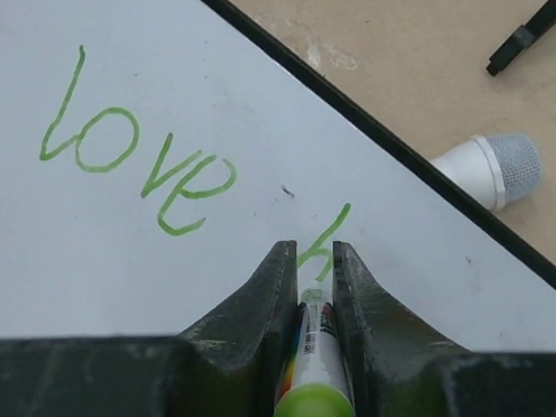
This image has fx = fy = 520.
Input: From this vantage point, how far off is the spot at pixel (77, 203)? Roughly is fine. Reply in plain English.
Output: Relative to the camera, the spot at pixel (77, 203) sits at a depth of 21 centimetres.
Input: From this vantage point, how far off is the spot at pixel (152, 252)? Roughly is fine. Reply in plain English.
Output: Relative to the camera, the spot at pixel (152, 252) sits at a depth of 21 centimetres.
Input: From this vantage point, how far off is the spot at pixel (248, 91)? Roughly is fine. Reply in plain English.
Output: Relative to the camera, the spot at pixel (248, 91) sits at a depth of 18 centimetres.
